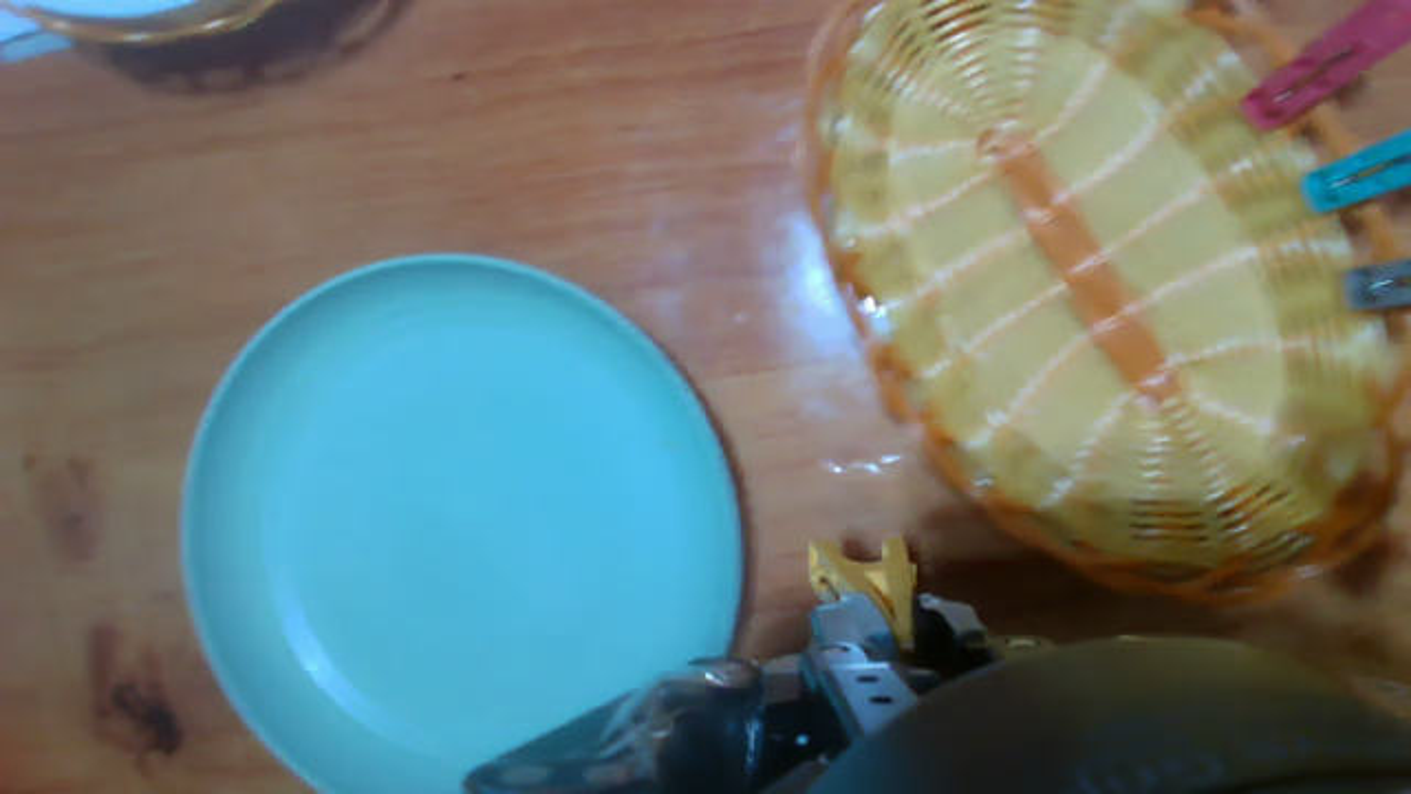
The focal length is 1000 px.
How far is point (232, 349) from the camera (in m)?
0.385
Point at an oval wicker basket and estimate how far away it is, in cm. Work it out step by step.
Position in the image: (1090, 263)
Edge pixels: (847, 301), (1341, 301)
Apparent size = 1341 - 847 = 494 px
Real size ~ 14.4 cm
Distance = focal length * real size / apparent size = 1000 * 14.4 / 494 = 29.1 cm
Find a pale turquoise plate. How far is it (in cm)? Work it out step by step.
Position in the image: (464, 554)
Edge pixels: (201, 636), (686, 384)
Apparent size = sqrt((686 - 201)**2 + (636 - 384)**2) = 547 px
Real size ~ 19.8 cm
Distance = focal length * real size / apparent size = 1000 * 19.8 / 547 = 36.2 cm
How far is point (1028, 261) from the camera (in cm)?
32.4
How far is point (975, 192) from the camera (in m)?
0.326
